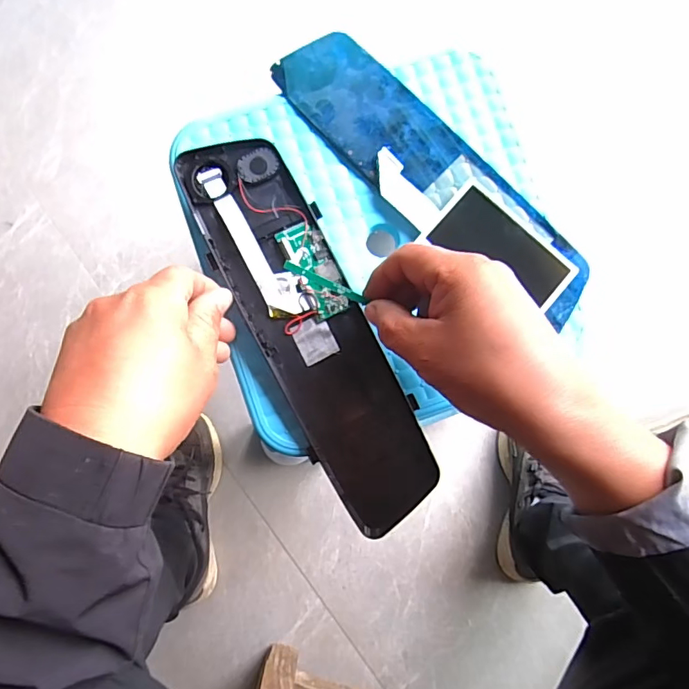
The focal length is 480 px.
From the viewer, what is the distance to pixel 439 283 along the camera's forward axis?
0.255m

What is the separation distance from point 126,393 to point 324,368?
0.146 meters

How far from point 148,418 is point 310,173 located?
8.76 inches

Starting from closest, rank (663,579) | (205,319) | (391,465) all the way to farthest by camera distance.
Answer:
(663,579) < (205,319) < (391,465)

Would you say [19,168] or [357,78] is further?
[19,168]

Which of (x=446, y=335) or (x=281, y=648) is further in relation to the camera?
(x=281, y=648)

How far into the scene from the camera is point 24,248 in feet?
2.577

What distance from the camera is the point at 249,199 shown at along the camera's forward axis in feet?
1.084

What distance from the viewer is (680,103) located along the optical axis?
1127 mm

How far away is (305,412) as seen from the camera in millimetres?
339

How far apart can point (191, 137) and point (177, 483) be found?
0.514m

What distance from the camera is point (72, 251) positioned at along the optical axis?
0.788 meters

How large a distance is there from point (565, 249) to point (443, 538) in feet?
1.936

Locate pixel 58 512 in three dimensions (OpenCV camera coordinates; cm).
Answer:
(-11.8, 6.9, 19.7)

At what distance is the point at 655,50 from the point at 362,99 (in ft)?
3.910

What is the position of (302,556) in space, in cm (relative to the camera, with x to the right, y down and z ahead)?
(-6.8, 34.5, 78.0)

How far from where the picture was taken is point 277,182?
33.3cm

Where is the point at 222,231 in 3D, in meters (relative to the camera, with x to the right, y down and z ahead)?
(-0.083, -0.078, 0.328)

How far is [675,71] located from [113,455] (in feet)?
4.702

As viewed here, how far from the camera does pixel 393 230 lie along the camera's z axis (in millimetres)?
364

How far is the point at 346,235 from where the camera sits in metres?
0.359

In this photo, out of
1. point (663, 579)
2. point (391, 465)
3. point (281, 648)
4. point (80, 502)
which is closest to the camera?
point (80, 502)

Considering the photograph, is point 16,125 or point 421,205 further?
point 16,125
